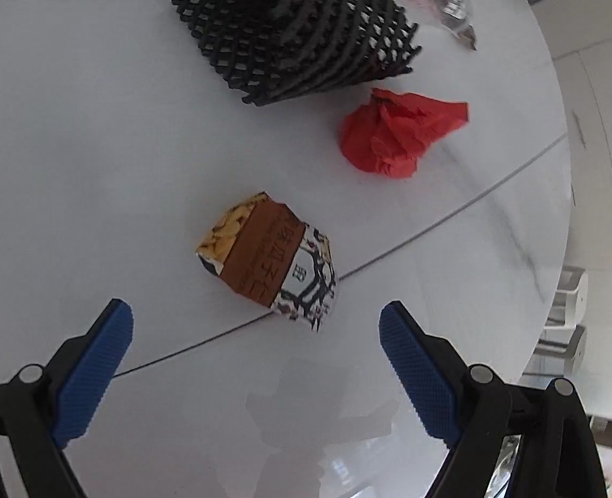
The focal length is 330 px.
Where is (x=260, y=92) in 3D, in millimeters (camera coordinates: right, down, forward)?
(-18, -65, 127)

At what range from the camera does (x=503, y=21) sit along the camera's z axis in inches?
12.20

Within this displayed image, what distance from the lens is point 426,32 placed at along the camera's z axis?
8.80 inches

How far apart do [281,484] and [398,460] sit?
9.8 cm

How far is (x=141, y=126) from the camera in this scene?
0.433 ft

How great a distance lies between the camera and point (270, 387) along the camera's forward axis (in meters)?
0.164

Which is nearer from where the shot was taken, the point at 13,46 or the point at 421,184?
the point at 13,46

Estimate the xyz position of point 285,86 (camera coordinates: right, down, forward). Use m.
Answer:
(-0.007, -0.065, 0.123)

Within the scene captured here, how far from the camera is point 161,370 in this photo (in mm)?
139

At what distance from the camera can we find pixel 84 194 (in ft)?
0.398

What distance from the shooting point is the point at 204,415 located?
5.83 inches

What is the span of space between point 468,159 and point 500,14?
0.944 feet

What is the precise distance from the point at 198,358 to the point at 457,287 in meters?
0.185

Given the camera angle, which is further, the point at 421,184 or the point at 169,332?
the point at 421,184

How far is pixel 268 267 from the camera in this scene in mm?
138

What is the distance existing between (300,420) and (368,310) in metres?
0.074

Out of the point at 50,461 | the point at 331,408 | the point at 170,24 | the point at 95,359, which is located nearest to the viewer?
the point at 50,461
